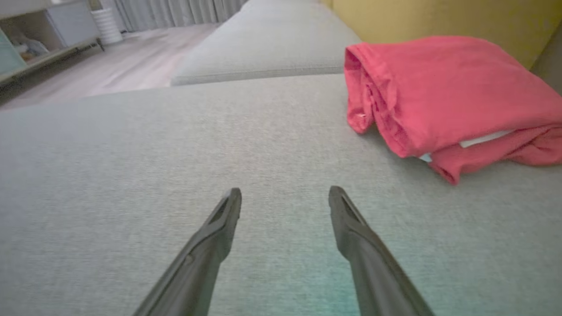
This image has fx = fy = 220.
Estimate the real-world distance between the point at column 242, row 110 and the point at column 277, row 12. Give it in m.
about 0.93 m

Is the point at column 277, row 12 nearer to the point the photo was taken from than the point at column 242, row 110? Reply YES or NO.
NO

what is distance between the point at column 168, row 49 and the point at column 137, row 39
Give it in m.
about 0.93 m

i need the depth for the point at column 137, row 39
Give it in m.
about 2.77 m

